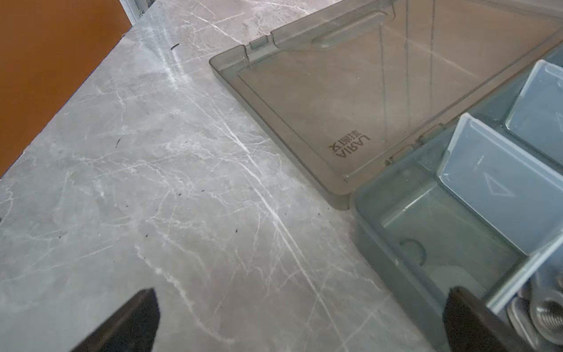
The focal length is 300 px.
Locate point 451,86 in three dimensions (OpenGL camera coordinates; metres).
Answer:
(0.147, 0.072, -0.241)

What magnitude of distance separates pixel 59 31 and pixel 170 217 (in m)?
0.285

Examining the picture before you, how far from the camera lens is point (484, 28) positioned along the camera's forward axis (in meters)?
0.276

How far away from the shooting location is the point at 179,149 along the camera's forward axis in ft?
0.786

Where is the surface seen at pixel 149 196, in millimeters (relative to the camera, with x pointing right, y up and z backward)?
(-91, -12, -219)

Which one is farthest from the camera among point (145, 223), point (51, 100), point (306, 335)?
point (51, 100)

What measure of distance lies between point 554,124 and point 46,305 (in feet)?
1.041

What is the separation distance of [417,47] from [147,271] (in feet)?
0.932

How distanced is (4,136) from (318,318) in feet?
1.024

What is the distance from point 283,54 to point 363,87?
90 millimetres

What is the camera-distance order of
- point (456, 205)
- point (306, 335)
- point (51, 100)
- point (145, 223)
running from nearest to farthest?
point (306, 335) < point (456, 205) < point (145, 223) < point (51, 100)

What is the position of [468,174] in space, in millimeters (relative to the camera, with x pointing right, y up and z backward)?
(106, 1, -164)

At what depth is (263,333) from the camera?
0.164 m

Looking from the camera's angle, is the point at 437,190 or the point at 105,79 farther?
the point at 105,79

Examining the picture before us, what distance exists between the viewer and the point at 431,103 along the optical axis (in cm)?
23.2

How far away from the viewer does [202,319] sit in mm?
172

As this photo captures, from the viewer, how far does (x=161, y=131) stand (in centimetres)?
25.3

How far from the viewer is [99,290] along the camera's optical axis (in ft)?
0.617

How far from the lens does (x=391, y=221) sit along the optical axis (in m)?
0.180

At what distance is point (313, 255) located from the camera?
0.181 meters

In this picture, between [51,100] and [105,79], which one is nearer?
[105,79]

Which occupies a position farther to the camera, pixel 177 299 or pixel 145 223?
pixel 145 223

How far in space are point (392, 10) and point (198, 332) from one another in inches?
13.19
